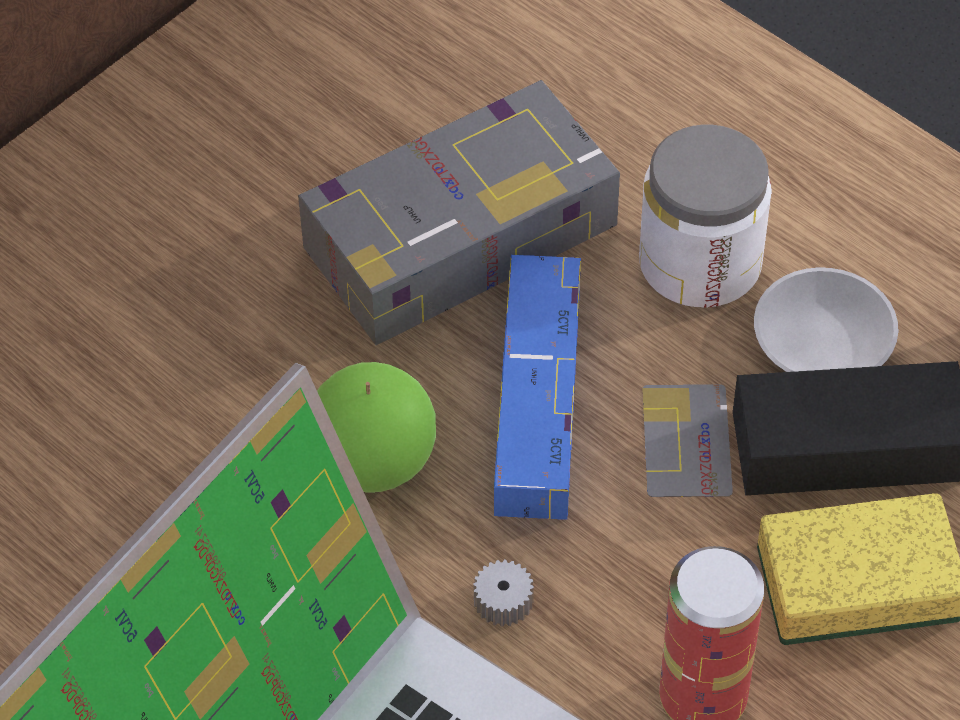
Let me check the distance from the can seen at column 710, row 635 to the spot at pixel column 834, row 557. I need it in meters. Just the number.
Answer:
0.16
Quick one: depth of the gear seen at column 503, row 593? I need it in meters. Just the number.
Answer:
1.61
I want to know how far the can seen at column 710, row 635 is from the camera. I need it in meters. Just the number.
Answer:
1.47
Estimate how far from the lens the card seen at column 687, row 441 is. I need it in meters. Just the number.
Answer:
1.69
